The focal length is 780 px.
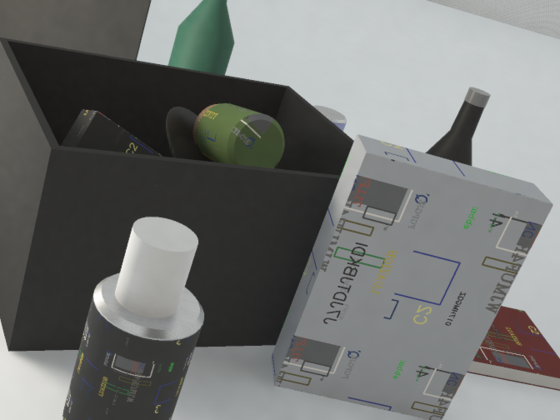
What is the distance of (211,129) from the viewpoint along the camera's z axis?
92.7 centimetres

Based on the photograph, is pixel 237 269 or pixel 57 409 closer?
pixel 57 409

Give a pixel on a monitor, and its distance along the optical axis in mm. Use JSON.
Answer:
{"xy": [9, 21], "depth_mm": 1246}

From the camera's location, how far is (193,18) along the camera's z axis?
1.139 m

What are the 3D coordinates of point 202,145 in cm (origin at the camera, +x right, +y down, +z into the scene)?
(-9.5, -7.9, 95.1)

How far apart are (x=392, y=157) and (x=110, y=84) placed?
0.408m

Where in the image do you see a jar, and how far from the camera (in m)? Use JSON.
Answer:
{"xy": [238, 136], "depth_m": 0.885}

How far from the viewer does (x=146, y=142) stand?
1.034 m

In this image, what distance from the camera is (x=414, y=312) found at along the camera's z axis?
2.664 ft

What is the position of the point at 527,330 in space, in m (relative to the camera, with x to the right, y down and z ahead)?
(0.349, 0.170, 1.114)

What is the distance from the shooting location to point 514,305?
1224 millimetres

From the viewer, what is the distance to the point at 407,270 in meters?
0.789

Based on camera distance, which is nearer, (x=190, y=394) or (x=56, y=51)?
(x=190, y=394)

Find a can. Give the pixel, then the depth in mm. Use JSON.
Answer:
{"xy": [132, 359], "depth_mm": 480}

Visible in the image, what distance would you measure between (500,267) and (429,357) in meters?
0.124

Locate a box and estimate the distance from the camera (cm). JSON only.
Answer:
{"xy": [405, 279], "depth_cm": 79.3}

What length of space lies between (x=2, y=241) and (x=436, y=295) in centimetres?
45.4

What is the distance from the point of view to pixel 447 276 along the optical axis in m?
0.796

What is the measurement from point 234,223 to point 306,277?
0.098 metres

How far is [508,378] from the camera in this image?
39.81 inches
